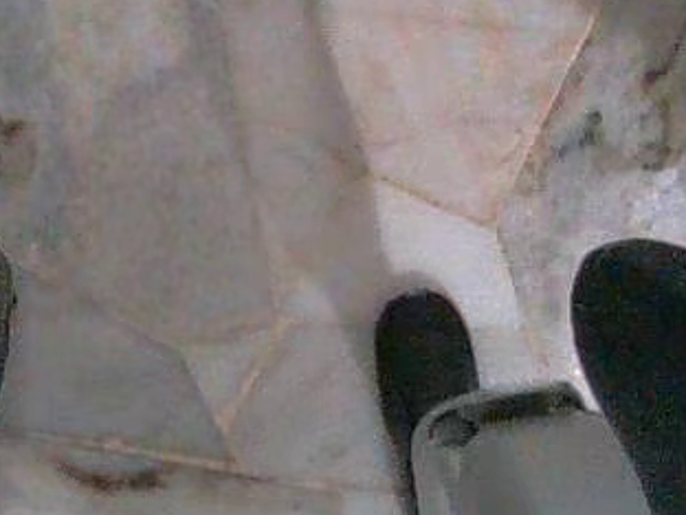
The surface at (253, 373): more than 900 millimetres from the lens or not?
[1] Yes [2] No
2

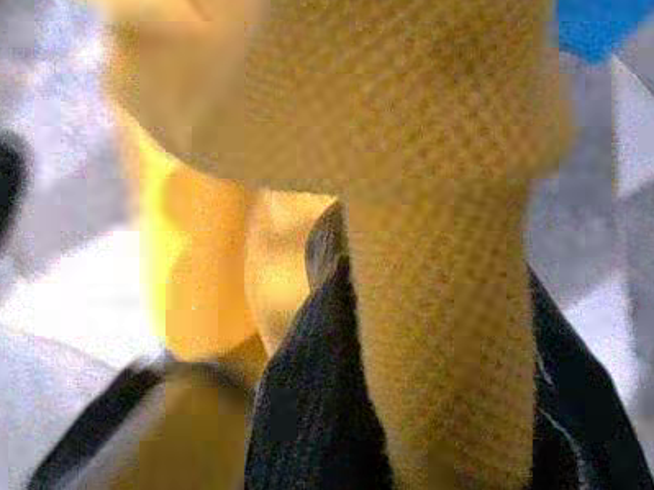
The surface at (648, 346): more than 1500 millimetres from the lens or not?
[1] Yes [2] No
2

